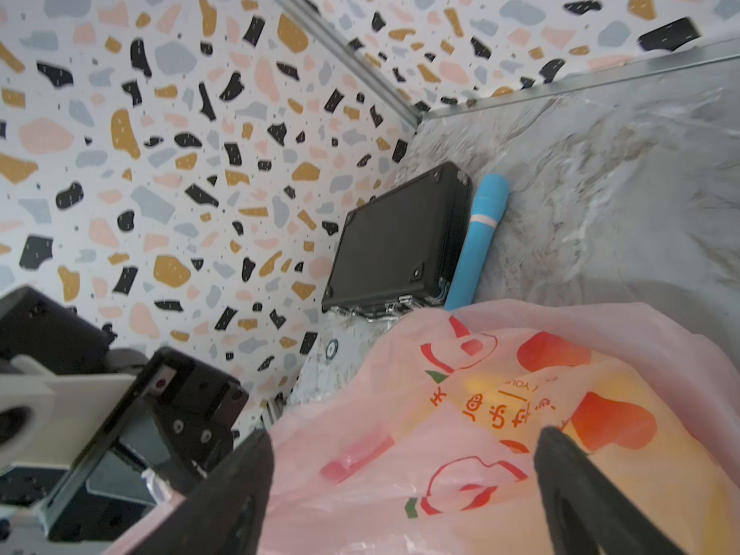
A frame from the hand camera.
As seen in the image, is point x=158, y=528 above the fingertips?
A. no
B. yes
A

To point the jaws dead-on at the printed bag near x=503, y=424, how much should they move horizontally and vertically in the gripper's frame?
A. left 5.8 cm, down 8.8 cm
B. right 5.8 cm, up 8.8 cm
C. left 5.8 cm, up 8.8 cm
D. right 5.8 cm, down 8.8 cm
D

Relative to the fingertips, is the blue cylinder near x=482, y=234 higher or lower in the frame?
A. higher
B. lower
A

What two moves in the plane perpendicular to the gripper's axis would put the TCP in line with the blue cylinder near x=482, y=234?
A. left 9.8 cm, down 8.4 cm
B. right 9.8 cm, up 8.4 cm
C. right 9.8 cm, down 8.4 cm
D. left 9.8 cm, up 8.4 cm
C

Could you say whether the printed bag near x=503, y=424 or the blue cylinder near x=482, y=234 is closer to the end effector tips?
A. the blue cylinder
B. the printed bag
B

